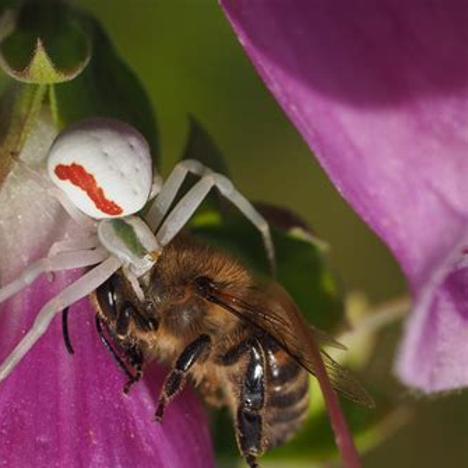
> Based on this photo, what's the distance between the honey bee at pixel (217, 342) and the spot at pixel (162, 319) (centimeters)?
0.3 centimeters.
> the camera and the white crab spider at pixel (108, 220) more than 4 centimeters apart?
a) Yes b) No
a
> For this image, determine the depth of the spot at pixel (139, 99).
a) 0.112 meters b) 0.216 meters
a
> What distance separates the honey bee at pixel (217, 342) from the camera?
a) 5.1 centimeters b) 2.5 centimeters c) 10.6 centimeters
c
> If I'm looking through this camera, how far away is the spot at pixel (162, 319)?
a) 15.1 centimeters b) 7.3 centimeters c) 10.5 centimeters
c
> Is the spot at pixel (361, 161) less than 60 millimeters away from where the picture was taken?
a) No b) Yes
a
